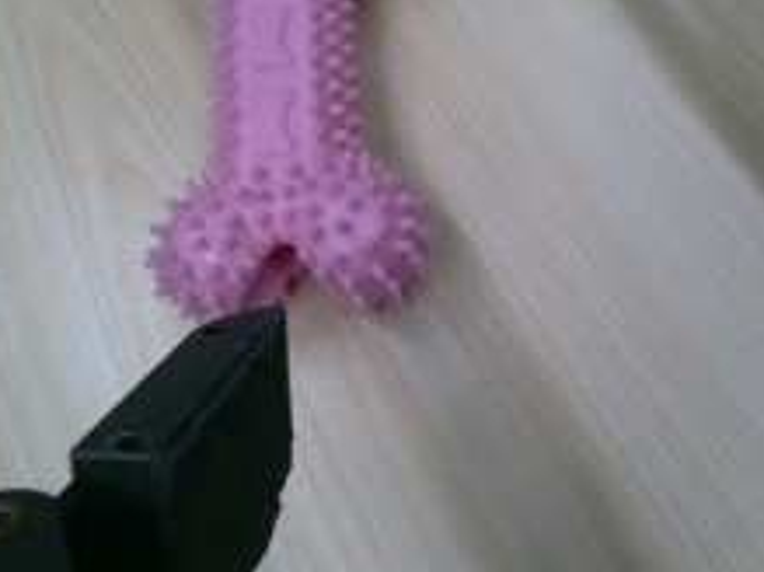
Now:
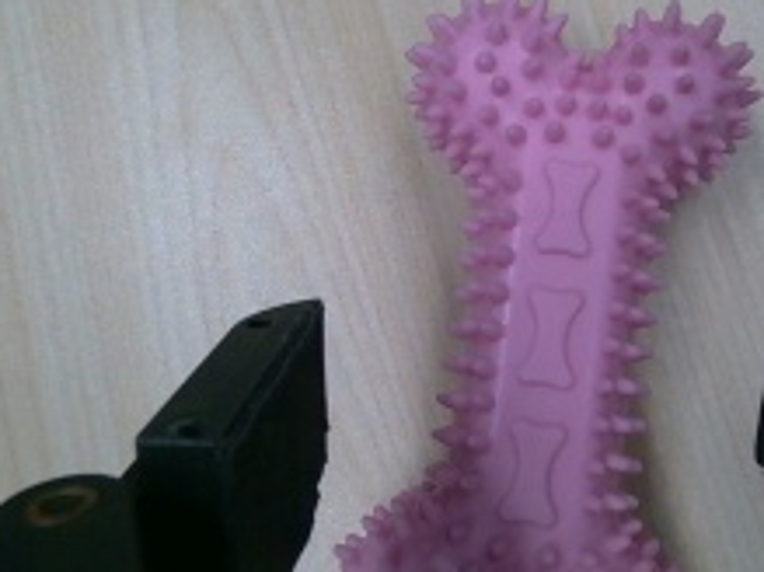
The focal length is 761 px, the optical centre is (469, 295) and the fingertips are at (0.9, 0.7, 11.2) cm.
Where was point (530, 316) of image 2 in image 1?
[253, 29]
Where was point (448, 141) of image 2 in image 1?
out of view
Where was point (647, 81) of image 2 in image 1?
out of view
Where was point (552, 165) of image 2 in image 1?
out of view
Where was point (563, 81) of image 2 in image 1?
out of view
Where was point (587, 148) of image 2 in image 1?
out of view
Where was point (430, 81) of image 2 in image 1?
out of view
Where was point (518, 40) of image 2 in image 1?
out of view
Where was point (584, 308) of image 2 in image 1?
[292, 15]
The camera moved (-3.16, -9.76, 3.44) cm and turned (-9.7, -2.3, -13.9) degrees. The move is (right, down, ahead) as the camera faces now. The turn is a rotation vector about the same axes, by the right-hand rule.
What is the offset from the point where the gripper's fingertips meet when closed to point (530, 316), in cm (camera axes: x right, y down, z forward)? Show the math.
In image 1: (253, 29)
Lens distortion: small
With the camera's turn undone = (253, 29) rotated by (9.7, 2.3, 13.9) degrees = (360, -167)
Shift in y = -167 - 316 = -483 px
Pixels from centre = -167 - 295 = -462 px
Depth = (focal length * move down - pixels from centre * move ahead) / shift = (761 * (-9.76) - (-462) * 3.44) / (-483) = (-7427.36 - (-1589.28)) / (-483) = -5838.08 / (-483) = 12.1 cm
Right of the camera = (x - centre x) * depth / focal length = (530 - 469) * 12.1 / 761 = 1.0 cm
Down from the camera = (y - centre y) * depth / focal length = (316 - 295) * 12.1 / 761 = 0.3 cm
Offset = (right, down, depth) - fingertips = (1.0, 0.3, 12.1) - (0.9, 0.7, 11.2) = (0.1, -0.4, 0.9) cm
Between the fingers? maybe
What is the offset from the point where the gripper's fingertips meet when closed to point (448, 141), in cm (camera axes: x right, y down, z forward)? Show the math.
In image 1: out of view, so can't triangulate
Estimated depth ~ 13.2 cm
Right of the camera = (x - centre x) * depth / focal length = (448 - 469) * 13.2 / 761 = -0.4 cm
Down from the camera = (y - centre y) * depth / focal length = (141 - 295) * 13.2 / 761 = -2.7 cm
Offset = (right, down, depth) - fingertips = (-0.4, -2.7, 13.2) - (0.9, 0.7, 11.2) = (-1.3, -3.4, 2.0) cm
Between the fingers? no
